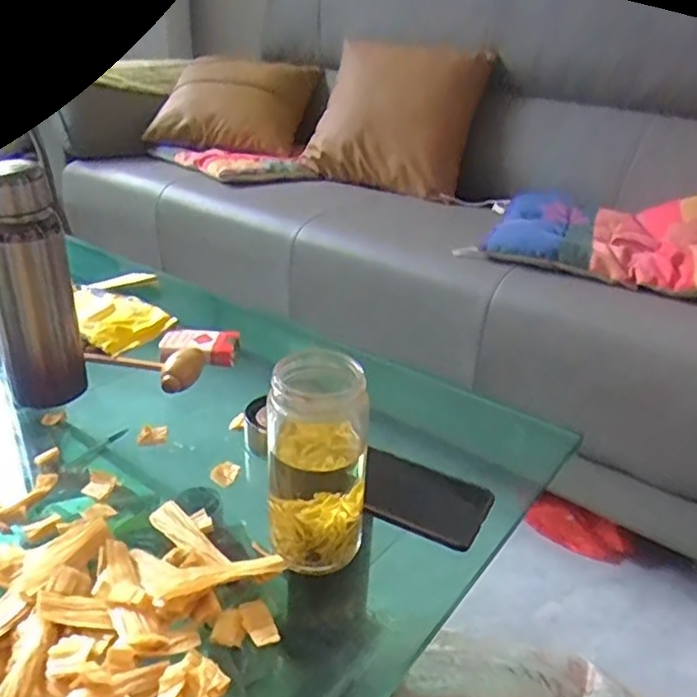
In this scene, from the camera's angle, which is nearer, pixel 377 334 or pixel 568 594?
pixel 568 594

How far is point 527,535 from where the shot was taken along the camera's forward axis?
3.620 feet

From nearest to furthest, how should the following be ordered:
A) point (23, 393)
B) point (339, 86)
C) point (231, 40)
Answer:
point (23, 393) → point (339, 86) → point (231, 40)

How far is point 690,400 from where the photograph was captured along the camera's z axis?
2.885 ft

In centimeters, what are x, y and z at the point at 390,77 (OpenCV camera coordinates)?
(8.8, -56.2, 131.1)

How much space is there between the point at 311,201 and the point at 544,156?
1.501 ft

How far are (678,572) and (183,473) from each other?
0.843m

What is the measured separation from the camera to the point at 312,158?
1.415 meters

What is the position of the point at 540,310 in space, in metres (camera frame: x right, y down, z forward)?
(0.284, -0.057, 0.940)

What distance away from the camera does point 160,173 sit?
4.556 feet

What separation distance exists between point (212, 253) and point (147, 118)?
50.8 centimetres

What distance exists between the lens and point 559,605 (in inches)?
39.34

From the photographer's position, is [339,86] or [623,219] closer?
[623,219]

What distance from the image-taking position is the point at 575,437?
25.78 inches

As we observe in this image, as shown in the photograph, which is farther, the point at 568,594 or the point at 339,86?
the point at 339,86

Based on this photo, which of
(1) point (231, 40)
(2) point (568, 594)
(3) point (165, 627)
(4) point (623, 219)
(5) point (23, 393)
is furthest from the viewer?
(1) point (231, 40)

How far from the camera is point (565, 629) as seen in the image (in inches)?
38.37

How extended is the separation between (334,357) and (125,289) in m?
0.536

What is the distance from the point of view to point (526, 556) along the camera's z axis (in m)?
1.056

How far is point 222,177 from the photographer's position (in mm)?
1312

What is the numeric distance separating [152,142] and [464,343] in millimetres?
995

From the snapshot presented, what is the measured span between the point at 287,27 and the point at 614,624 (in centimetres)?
150.7

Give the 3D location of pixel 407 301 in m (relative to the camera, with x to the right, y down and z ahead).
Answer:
(0.099, -0.078, 1.067)
